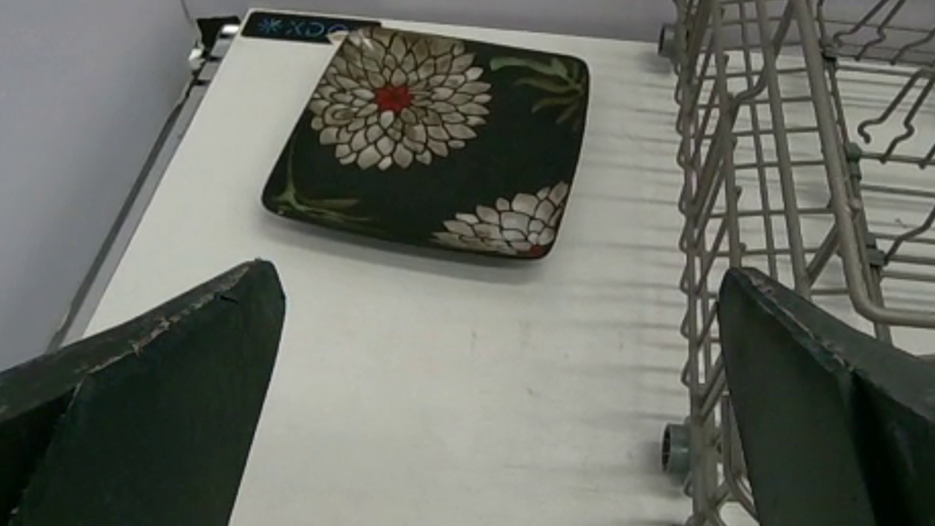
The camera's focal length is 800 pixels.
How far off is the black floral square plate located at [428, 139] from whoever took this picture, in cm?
Approx. 56.6 cm
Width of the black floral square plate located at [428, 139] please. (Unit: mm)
Approx. 194 mm
